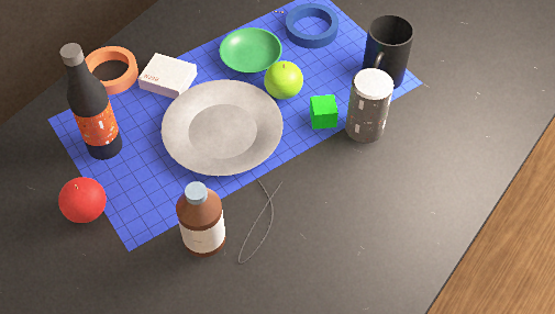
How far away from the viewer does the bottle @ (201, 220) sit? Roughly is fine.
35 inches
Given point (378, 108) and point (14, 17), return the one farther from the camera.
Point (14, 17)
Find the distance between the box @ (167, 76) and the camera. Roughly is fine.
45 inches
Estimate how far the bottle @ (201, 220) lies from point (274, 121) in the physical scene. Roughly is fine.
11 inches
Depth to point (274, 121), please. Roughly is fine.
43 inches
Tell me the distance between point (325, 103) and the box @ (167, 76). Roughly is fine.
11 inches
